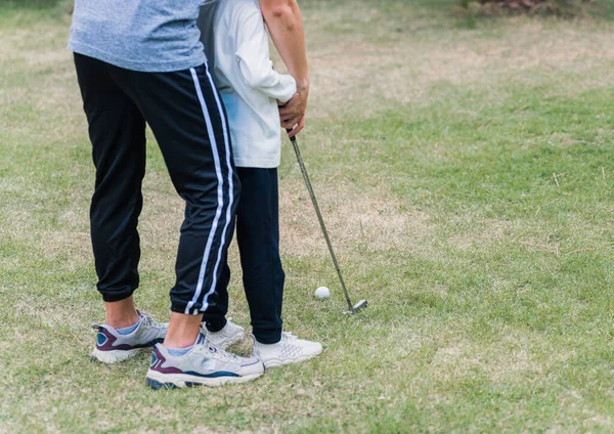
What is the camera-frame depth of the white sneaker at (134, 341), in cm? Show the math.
Edge pixels: (94, 346), (167, 326)
Real size parallel to the image plane ≈ 27.5 cm
Apparent size = √((167 − 94)² + (346 − 326)²) = 76 px
Focal length ≈ 850 px
Distance = focal length × real size ÷ apparent size = 850 × 27.5 ÷ 76 = 307.6 cm
